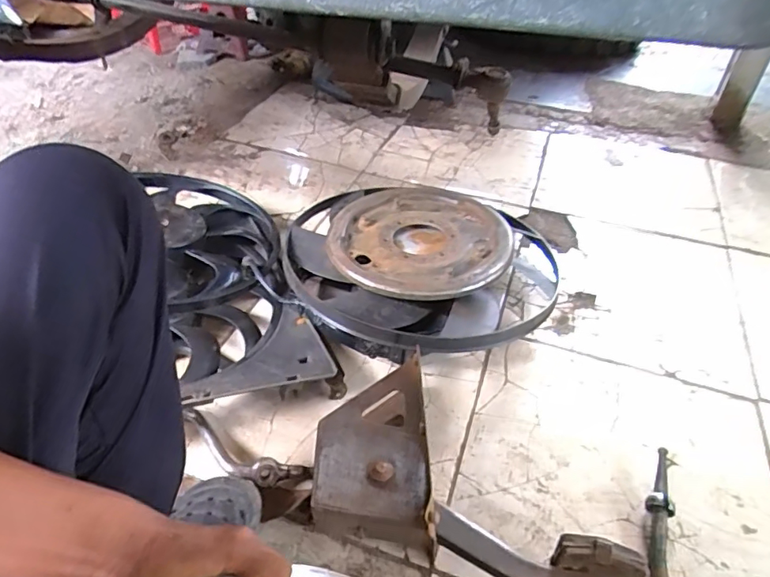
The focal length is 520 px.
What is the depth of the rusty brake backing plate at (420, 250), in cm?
83.8
